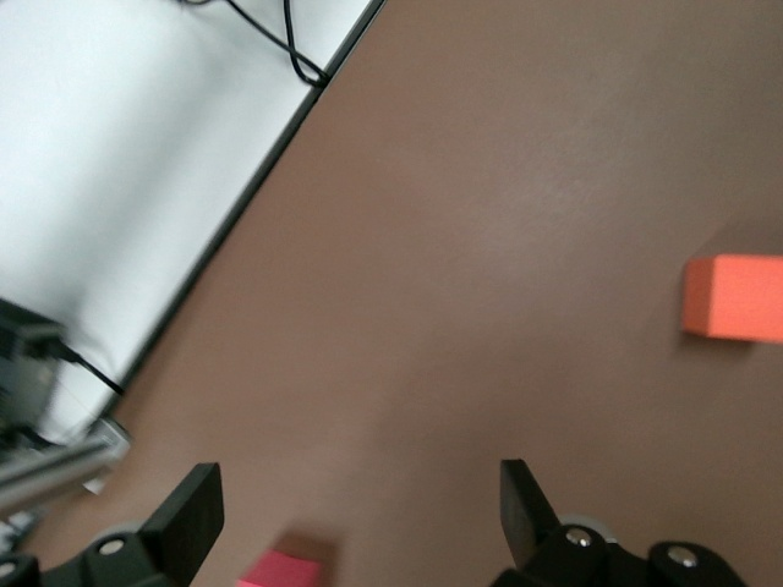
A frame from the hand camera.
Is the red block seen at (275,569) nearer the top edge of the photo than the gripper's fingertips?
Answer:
No.
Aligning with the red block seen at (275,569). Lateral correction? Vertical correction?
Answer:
107mm to the left; 253mm down.
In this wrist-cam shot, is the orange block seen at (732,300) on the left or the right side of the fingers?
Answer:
Right.
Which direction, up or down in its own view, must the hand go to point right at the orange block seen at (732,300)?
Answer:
Up.
